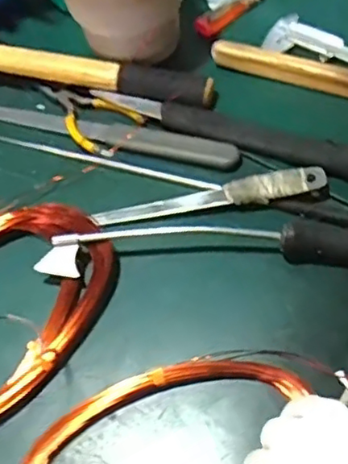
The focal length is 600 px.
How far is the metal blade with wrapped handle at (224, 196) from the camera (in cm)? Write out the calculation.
Edge pixels: (94, 222), (326, 177)
Physical span ~ 19.1 cm
Apparent span = sqrt((326 - 94)**2 + (222 - 177)**2) = 236 px
Depth = focal length * physical span / apparent span = 600 * 19.1 / 236 = 48.6 cm
